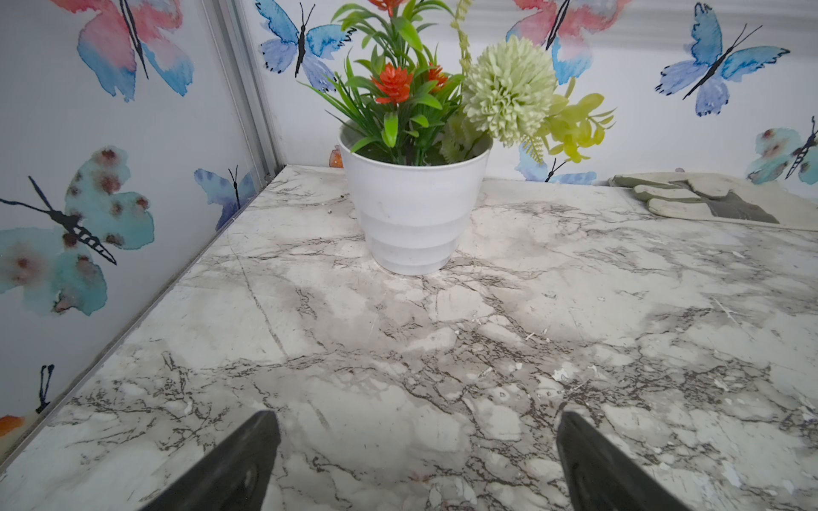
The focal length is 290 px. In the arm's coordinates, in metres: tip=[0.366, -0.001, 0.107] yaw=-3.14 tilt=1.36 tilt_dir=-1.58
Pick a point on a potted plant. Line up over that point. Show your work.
Potted plant: pixel (424, 123)
Where the gripper would land: (407, 507)
Error right in the picture: about 0.006 m
Error up in the picture: about 0.152 m
Picture right, in the arm's axes = (cos(yaw), sin(yaw)) = (cos(-3.14), sin(-3.14)) = (-1.000, -0.002)
Picture up, in the arm's axes = (-sin(yaw), cos(yaw)) = (0.002, -1.000)
Move = error right * picture right + error up * picture up = 0.006 * (-1.000, -0.002) + 0.152 * (0.002, -1.000) = (-0.006, -0.152) m
Target = tip + move = (0.366, -0.001) + (-0.006, -0.152) = (0.360, -0.153) m
Length of the move = sqrt((-0.006)^2 + (-0.152)^2) = 0.152 m
Lined up before moving (within 0.02 m)? 0.152 >= 0.02, so no
